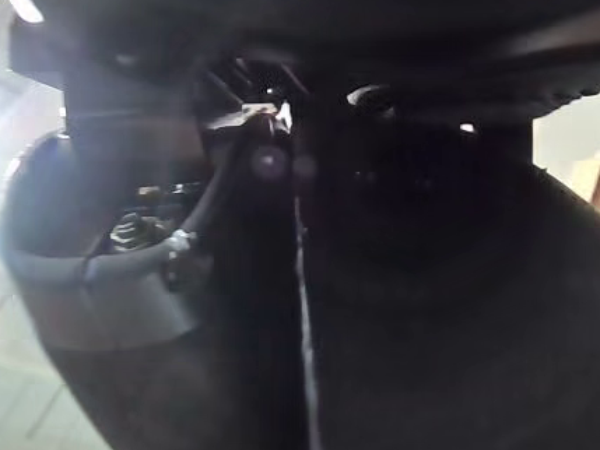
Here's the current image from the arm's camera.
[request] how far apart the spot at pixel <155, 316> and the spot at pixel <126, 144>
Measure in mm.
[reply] Roughly 25 millimetres in a straight line.
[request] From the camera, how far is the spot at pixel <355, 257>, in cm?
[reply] It's about 7.2 centimetres away.
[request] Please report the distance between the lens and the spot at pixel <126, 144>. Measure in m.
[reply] Around 0.065 metres.
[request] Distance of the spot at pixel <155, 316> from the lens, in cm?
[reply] 6.0 centimetres from the camera.
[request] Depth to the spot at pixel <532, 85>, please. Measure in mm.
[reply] Roughly 60 millimetres.
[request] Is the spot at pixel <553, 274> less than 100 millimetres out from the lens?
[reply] yes
